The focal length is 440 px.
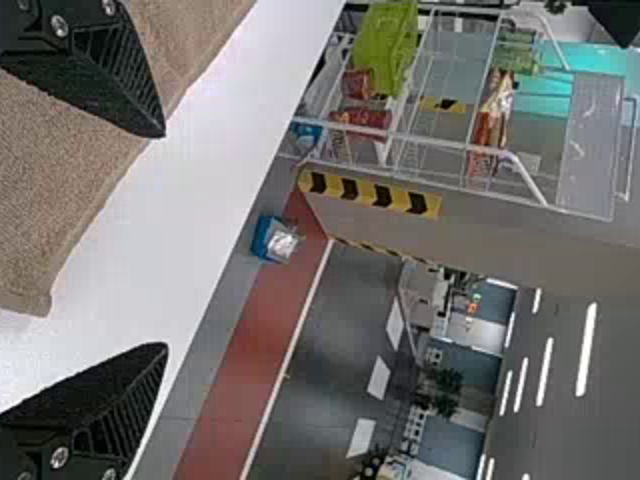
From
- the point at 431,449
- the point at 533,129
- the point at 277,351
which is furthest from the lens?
the point at 431,449

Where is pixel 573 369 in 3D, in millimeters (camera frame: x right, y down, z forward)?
(3653, 1864, 6091)

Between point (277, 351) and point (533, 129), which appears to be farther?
point (277, 351)

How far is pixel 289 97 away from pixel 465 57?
215.8 centimetres

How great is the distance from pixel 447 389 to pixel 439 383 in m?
0.236

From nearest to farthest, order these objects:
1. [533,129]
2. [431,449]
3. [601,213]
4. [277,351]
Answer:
1. [601,213]
2. [533,129]
3. [277,351]
4. [431,449]

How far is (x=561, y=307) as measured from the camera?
7578 mm

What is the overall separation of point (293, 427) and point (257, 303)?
153.1cm

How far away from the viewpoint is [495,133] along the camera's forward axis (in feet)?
4.897

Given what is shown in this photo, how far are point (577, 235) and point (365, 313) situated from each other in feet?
10.533

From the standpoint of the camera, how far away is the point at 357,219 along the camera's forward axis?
264.4 cm

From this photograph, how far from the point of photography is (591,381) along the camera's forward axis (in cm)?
521.6

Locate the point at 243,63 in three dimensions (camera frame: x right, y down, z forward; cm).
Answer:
(-7.0, -16.3, 40.0)

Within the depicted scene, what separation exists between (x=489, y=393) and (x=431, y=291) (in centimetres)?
487.0

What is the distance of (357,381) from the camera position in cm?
544.2

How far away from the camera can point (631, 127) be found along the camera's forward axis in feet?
6.444

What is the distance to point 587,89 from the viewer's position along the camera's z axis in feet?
5.779

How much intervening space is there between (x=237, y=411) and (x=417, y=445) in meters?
9.287

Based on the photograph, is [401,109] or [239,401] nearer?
[401,109]

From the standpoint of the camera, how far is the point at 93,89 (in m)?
0.152

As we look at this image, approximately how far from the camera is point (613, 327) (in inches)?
195.29

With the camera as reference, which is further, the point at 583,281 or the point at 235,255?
the point at 583,281

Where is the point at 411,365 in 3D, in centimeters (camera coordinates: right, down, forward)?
(209.9, 287.5, 990.7)
